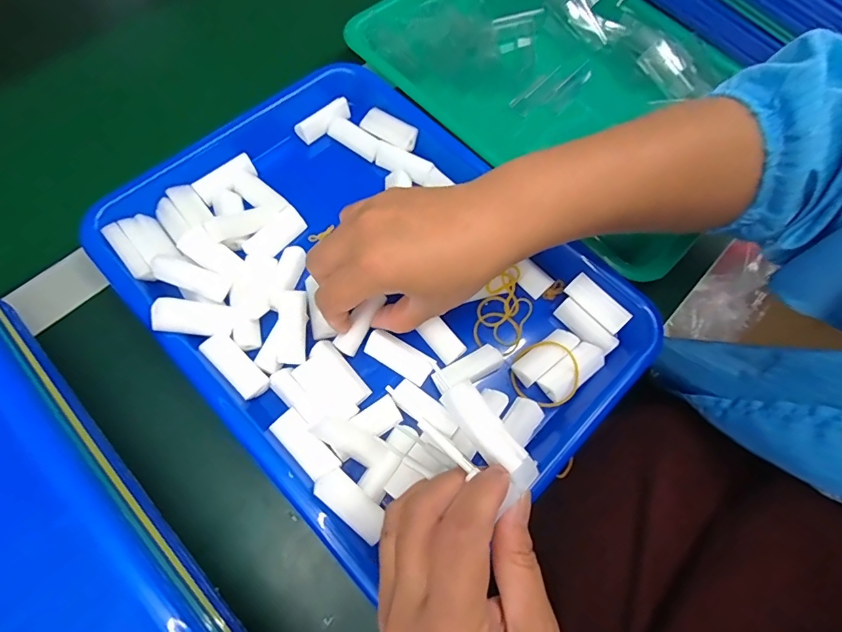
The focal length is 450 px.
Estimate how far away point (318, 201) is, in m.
0.29
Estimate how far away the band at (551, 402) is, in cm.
29.7
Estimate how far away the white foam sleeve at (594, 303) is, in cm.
31.0
